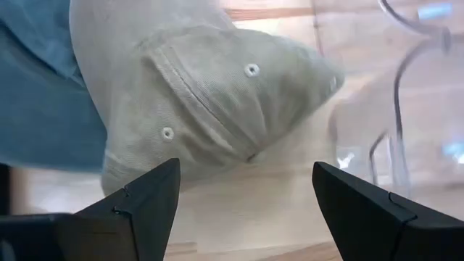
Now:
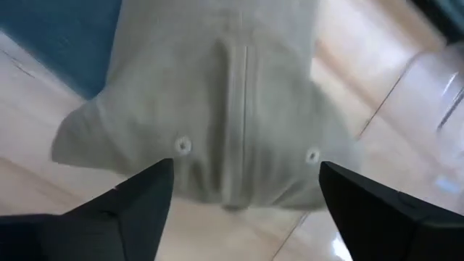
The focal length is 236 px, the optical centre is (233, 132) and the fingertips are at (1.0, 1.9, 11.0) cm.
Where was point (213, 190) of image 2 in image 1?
[211, 146]
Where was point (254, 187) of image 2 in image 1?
[237, 124]
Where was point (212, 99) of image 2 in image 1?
[161, 89]
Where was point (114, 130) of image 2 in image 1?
[125, 160]
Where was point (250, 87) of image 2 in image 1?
[176, 63]
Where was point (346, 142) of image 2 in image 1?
[275, 43]
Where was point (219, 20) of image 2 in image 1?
[136, 47]
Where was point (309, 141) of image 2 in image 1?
[240, 62]
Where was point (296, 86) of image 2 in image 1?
[210, 41]
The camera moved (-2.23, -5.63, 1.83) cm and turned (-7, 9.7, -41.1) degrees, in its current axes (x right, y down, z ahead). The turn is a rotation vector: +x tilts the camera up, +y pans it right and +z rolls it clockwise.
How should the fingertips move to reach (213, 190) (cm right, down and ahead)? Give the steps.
Same point in image 1: (211, 146)
Lens distortion: small
Without the rotation = (211, 146) rotated by (7, -9.7, 41.1) degrees = (179, 87)
Disparity in y = 87 - 190 = -103 px
Pixels from centre = 87 - 132 = -45 px
Depth = (focal length * move down - pixels from centre * move ahead) / disparity = (236 * (-5.63) - (-45) * 1.83) / (-103) = (-1328.68 - (-82.35)) / (-103) = -1246.33 / (-103) = 12.1 cm
Right of the camera = (x - centre x) * depth / focal length = (213 - 233) * 12.1 / 236 = -1.0 cm
Down from the camera = (y - centre y) * depth / focal length = (190 - 132) * 12.1 / 236 = 3.0 cm
From the fingertips = (right, down, depth) - fingertips = (-1.0, 3.0, 12.1) - (1.0, 1.9, 11.0) = (-2.0, 1.1, 1.1) cm
Would closing now pinch that exact spot? maybe
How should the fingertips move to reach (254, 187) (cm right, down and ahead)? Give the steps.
Same point in image 1: (237, 124)
Lens distortion: small
Without the rotation = (237, 124) rotated by (7, -9.7, 41.1) degrees = (214, 88)
Disparity in y = 88 - 187 = -99 px
Pixels from centre = 88 - 132 = -44 px
Depth = (focal length * move down - pixels from centre * move ahead) / disparity = (236 * (-5.63) - (-44) * 1.83) / (-99) = (-1328.68 - (-80.52)) / (-99) = -1248.16 / (-99) = 12.6 cm
Right of the camera = (x - centre x) * depth / focal length = (254 - 233) * 12.6 / 236 = 1.1 cm
Down from the camera = (y - centre y) * depth / focal length = (187 - 132) * 12.6 / 236 = 2.9 cm
From the fingertips = (right, down, depth) - fingertips = (1.1, 2.9, 12.6) - (1.0, 1.9, 11.0) = (0.1, 1.0, 1.6) cm
Would closing now pinch that exact spot? maybe
